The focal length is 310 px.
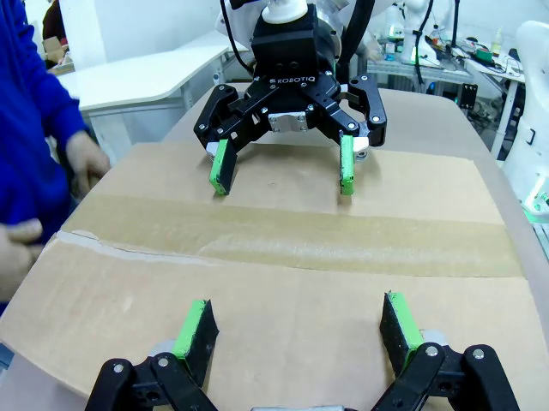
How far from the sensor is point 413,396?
72 mm

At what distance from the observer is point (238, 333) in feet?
0.494

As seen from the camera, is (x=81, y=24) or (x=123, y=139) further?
(x=123, y=139)

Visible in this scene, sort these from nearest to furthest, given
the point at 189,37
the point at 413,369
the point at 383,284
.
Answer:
the point at 413,369, the point at 383,284, the point at 189,37

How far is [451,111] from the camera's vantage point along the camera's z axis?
0.575 m

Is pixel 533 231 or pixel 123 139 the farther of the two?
pixel 123 139

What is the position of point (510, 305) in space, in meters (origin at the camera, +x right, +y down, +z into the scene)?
(0.130, 0.052, 0.131)

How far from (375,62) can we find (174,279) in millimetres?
1585

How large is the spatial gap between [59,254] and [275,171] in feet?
0.607

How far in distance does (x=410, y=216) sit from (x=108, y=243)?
0.707 feet

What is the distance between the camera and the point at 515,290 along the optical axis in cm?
13.7

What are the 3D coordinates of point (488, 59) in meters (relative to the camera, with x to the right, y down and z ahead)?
(1.215, -0.860, 1.330)

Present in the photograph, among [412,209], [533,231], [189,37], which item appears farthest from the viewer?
[189,37]

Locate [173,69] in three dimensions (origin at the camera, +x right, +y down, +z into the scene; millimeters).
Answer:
(-335, -465, 924)

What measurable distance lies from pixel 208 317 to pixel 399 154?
0.703 ft

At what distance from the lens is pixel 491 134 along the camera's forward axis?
224.8 centimetres

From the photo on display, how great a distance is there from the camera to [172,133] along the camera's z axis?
0.554 metres

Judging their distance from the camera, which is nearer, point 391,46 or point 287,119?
point 287,119

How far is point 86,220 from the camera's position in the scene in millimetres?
223

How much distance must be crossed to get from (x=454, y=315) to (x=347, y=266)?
0.068 m

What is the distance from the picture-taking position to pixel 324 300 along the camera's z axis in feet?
0.533

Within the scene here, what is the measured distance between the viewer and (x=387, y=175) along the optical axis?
0.240 m

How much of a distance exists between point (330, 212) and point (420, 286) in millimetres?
83
